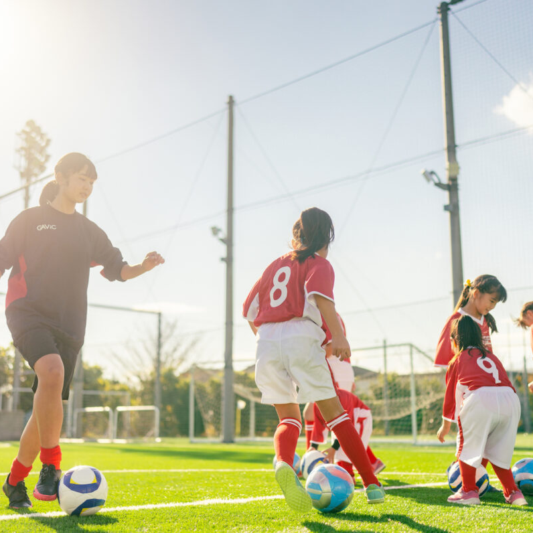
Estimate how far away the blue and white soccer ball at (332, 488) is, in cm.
305.5
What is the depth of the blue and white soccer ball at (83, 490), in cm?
295.1
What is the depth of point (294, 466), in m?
4.828
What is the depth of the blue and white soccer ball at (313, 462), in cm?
450.8
